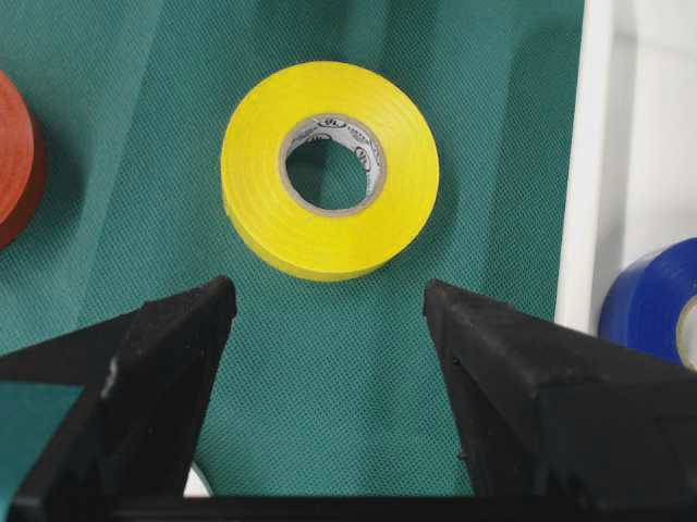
* **true distance the blue tape seen at 653,305 to the yellow tape seen at 329,168:** 5 inches
* **distance point 494,107 to point 47,194:** 6 inches
* **the blue tape seen at 653,305 depth estimate:** 10 inches
* **dist point 144,29 to point 626,260:** 8 inches
* **the yellow tape seen at 329,168 z distance from camera:** 10 inches
